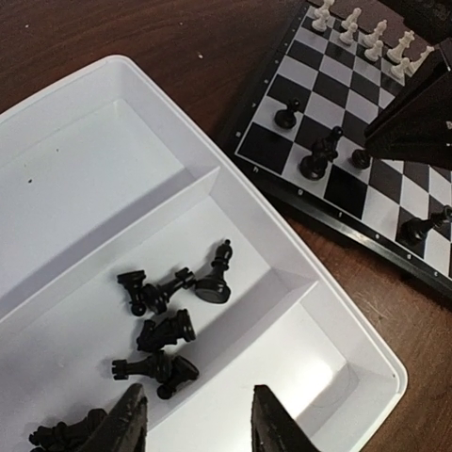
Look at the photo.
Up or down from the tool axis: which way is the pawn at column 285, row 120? Up
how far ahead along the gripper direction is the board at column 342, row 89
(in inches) Approximately 8.1 in
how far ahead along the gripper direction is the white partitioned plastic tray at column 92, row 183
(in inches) Approximately 4.8 in
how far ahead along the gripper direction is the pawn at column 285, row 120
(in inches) Approximately 6.2 in
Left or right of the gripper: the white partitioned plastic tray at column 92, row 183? Left
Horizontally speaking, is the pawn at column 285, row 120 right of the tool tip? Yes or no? Yes
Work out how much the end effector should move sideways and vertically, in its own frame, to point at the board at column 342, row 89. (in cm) Right by 12.3 cm and up by 10.5 cm
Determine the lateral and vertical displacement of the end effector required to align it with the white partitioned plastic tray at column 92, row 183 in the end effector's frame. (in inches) Left by 2.6 in and up by 1.5 in
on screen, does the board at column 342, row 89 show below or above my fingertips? Above
